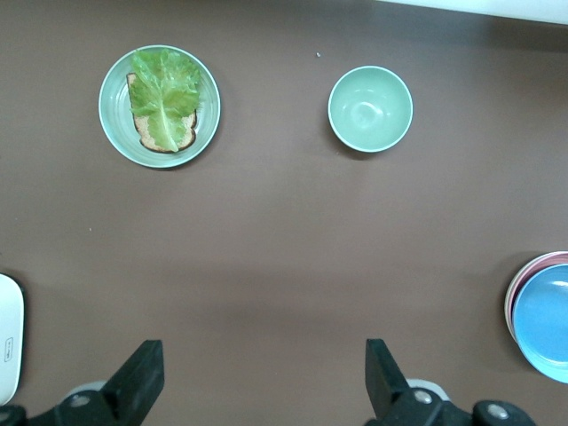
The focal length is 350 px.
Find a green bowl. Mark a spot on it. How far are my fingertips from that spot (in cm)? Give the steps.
Where the fingertips would meet: at (265, 346), depth ≈ 16.4 cm
Green bowl: at (370, 108), depth ≈ 57.2 cm
Ahead = object depth − fingertip depth = 57.2 − 16.4 = 40.8 cm
Right of the fingertips ≈ 15.0 cm
Down from the fingertips ≈ -24.3 cm
Total distance = √(ahead² + right² + down²) = √(40.8² + 15.0² + (-24.3)²) = 49.8 cm
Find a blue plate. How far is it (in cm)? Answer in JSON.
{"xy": [547, 319], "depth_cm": 59.3}
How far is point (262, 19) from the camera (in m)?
0.58
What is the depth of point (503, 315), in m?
0.61
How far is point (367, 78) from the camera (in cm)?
55.2
